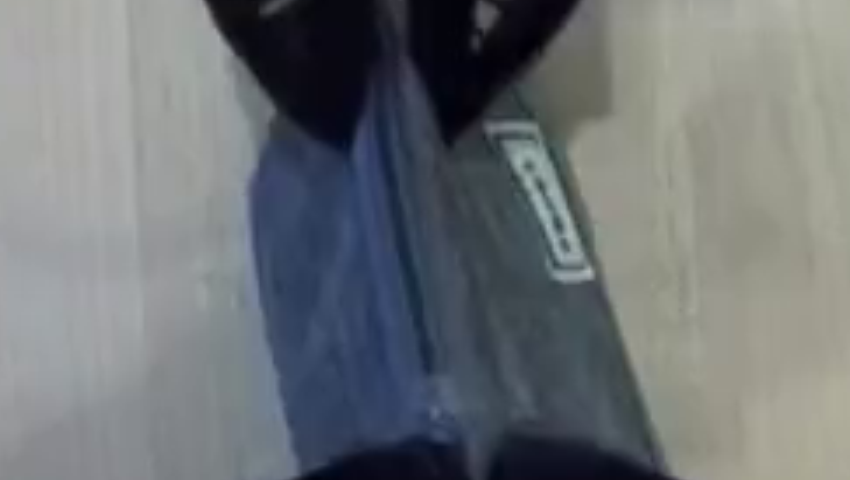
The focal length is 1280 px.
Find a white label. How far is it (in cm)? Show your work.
Location: (512, 134)
Opposite edges: (509, 122), (583, 281)
Size in pixels = √((583 - 509)² + (281 - 122)²) = 175 px
Actual size ≈ 3.5 cm
Depth = focal length × actual size / size in pixels = 1280 × 3.5 / 175 = 25.6 cm
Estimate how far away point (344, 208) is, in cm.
23.7
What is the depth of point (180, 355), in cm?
31.2
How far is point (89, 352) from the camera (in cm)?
31.1
